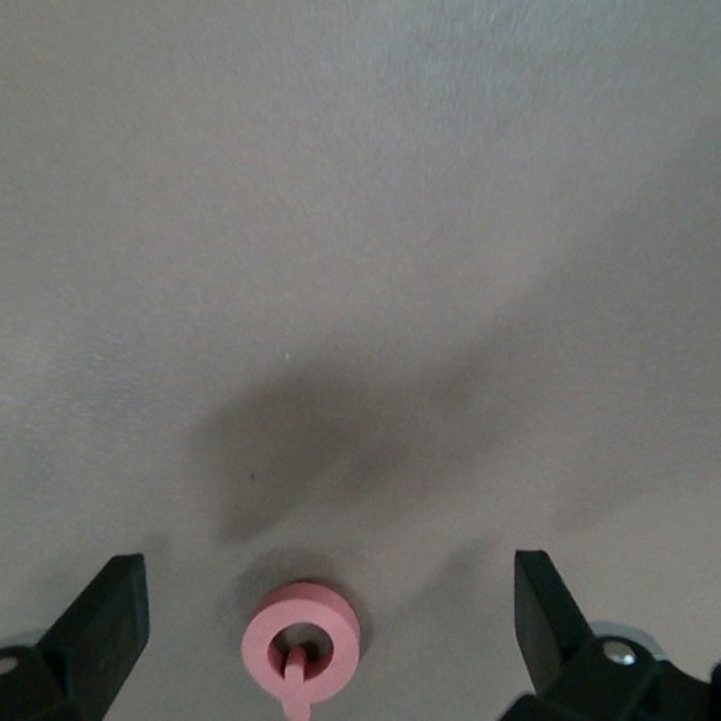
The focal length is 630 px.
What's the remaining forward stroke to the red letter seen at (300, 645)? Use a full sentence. In the pointing direction, the distance still to close between the jaws and the red letter seen at (300, 645) is 1.5 cm.
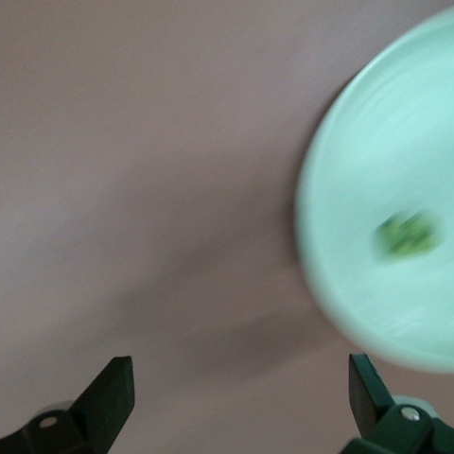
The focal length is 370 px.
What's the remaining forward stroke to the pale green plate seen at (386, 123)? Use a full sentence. In the pointing direction, the distance still to close between the jaws and the pale green plate is 5.4 cm.
